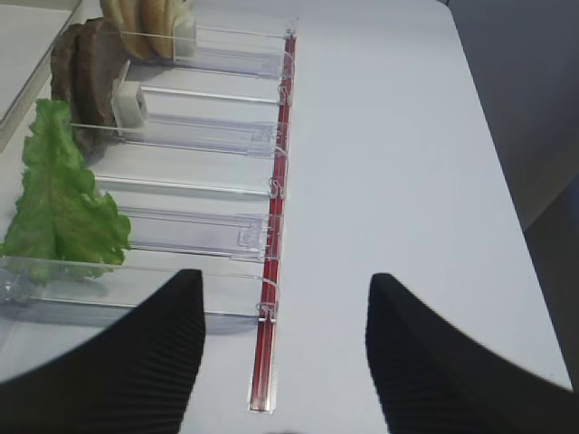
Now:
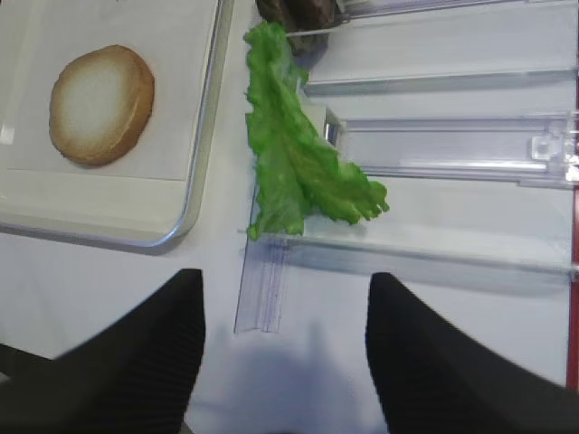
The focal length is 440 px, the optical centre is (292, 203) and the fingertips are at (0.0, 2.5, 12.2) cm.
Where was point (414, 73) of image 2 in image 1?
[167, 183]
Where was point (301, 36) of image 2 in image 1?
[83, 130]
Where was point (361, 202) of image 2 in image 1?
[108, 250]
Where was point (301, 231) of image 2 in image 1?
[44, 284]
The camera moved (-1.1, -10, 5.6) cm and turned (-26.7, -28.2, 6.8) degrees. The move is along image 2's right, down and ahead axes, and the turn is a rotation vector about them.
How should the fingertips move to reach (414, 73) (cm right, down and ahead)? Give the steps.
In image 1: (167, 183)
Lens distortion: small
Corrected for the turn = (167, 183) rotated by (26.7, 28.2, -6.8) degrees = (375, -42)
Parallax in y = -42 − 73 = -115 px
Pixels from centre = -42 − 203 = -245 px
Depth = (focal length × move down − pixels from centre × move ahead) ÷ parallax = (440 × (-10) − (-245) × 5.6) ÷ (-115) = (-4400 − (-1372)) ÷ (-115) = -3028 ÷ (-115) = 26.3 cm
Right of the camera = (x − centre x) × depth ÷ focal length = (414 − 292) × 26.3 ÷ 440 = 7.3 cm
Down from the camera = (y − centre y) × depth ÷ focal length = (73 − 203) × 26.3 ÷ 440 = -7.8 cm
From the fingertips = (right, down, depth) − fingertips = (7.3, -7.8, 26.3) − (0.0, 2.5, 12.2) = (7.3, -10.3, 14.1) cm
Would the fingertips close on that exact spot? no
